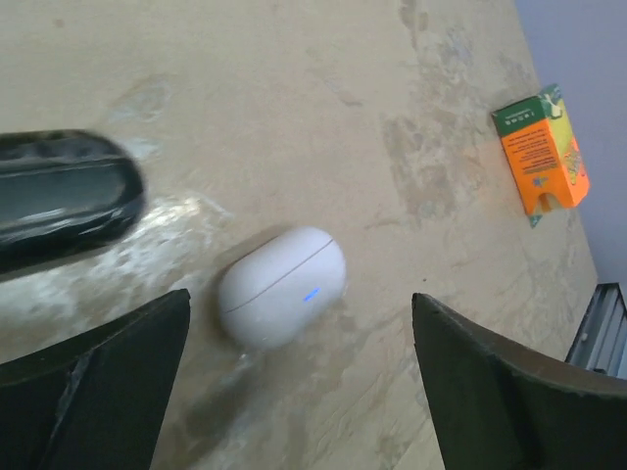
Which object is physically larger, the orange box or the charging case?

The orange box

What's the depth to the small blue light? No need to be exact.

7 inches

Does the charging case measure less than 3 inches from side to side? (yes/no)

Yes

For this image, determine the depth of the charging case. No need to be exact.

6 inches

